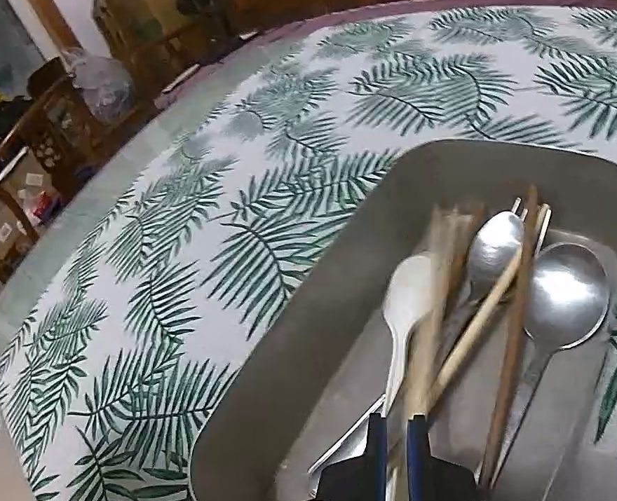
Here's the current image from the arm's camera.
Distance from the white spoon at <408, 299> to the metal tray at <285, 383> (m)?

0.070 meters

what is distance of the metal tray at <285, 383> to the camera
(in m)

0.184 meters

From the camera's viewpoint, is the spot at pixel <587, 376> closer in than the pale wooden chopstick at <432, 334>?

yes

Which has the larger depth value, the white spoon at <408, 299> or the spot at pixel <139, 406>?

the spot at pixel <139, 406>

